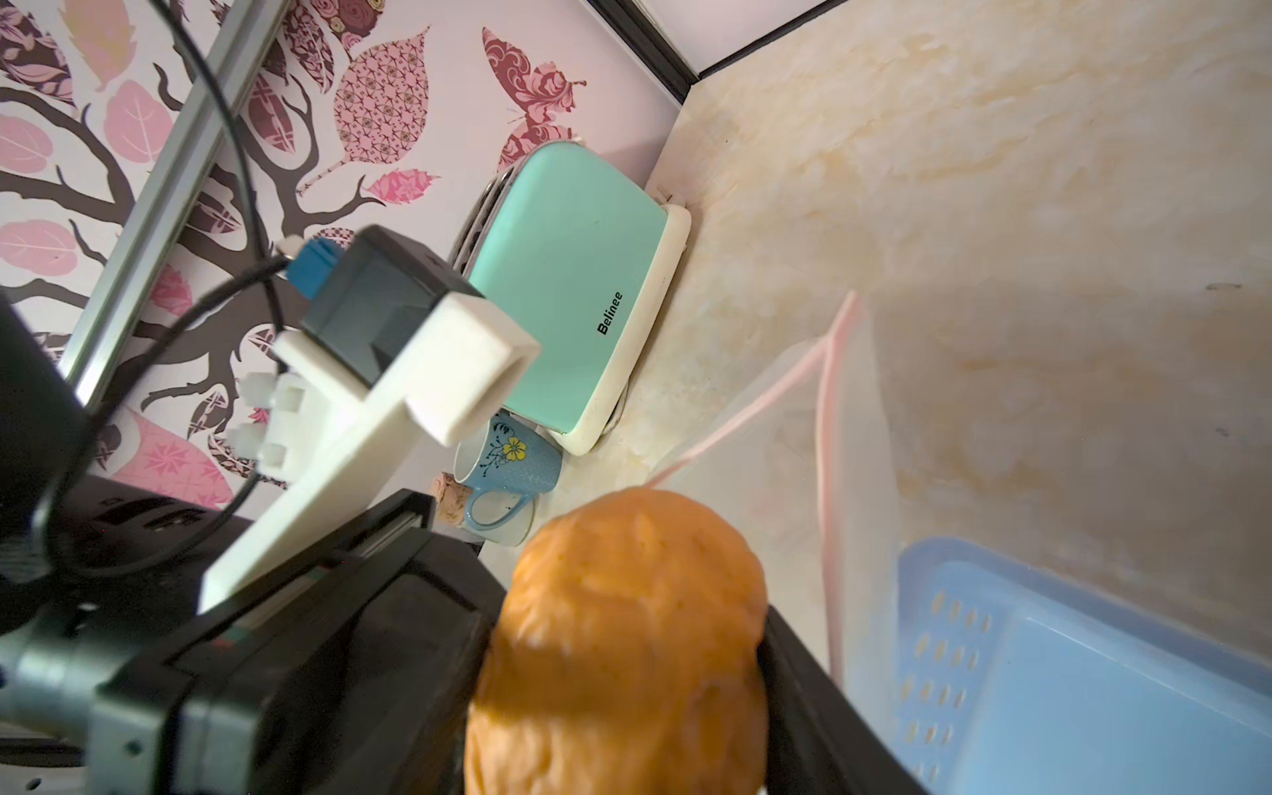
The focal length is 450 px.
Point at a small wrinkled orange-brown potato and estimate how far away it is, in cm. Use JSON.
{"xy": [620, 686], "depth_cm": 6.7}
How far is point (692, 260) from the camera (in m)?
0.48
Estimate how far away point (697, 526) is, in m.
0.08
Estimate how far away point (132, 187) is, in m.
0.43
